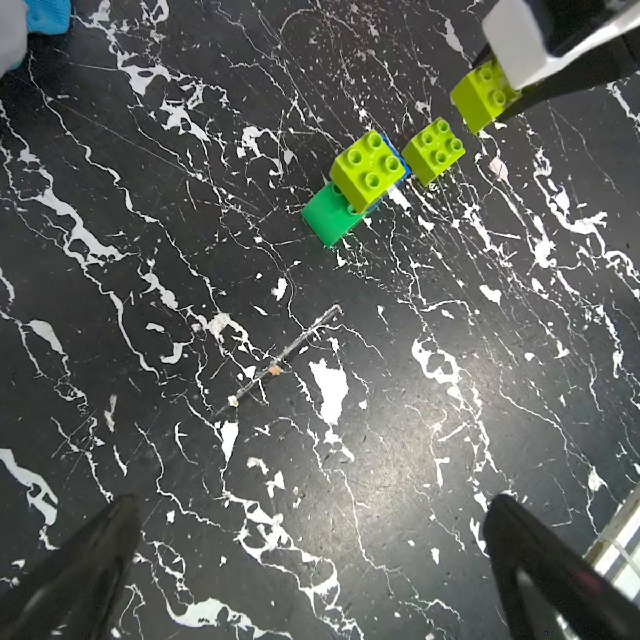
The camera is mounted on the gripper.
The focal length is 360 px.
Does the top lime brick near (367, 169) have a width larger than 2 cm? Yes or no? yes
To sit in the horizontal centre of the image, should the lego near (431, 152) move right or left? left
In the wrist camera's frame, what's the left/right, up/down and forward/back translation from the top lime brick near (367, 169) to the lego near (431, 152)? right by 4.7 cm, up by 2.2 cm, forward by 3.0 cm
